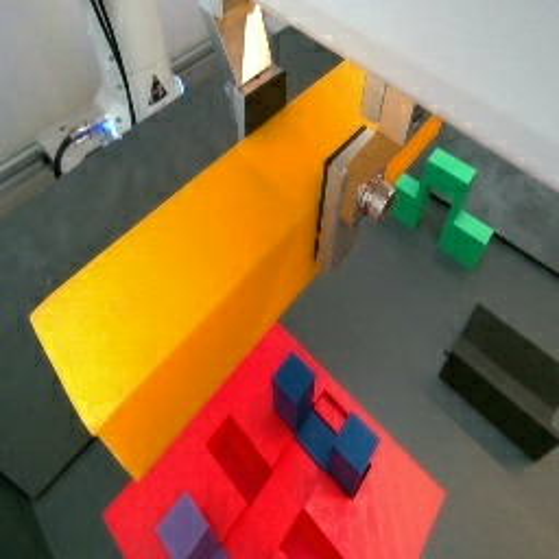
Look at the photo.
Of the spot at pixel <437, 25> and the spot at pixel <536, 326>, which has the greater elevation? The spot at pixel <437, 25>
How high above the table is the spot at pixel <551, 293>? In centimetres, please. About 0.0 cm
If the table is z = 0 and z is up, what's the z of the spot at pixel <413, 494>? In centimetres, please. About 5.4 cm
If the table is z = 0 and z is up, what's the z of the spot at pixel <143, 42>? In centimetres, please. About 17.5 cm
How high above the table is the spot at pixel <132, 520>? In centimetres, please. About 5.4 cm
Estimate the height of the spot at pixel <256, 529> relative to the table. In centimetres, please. About 4.4 cm
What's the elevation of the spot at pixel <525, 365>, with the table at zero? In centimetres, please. About 2.1 cm
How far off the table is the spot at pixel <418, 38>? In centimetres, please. About 37.5 cm
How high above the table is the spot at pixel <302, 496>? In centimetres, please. About 4.4 cm
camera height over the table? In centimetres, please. About 40.2 cm
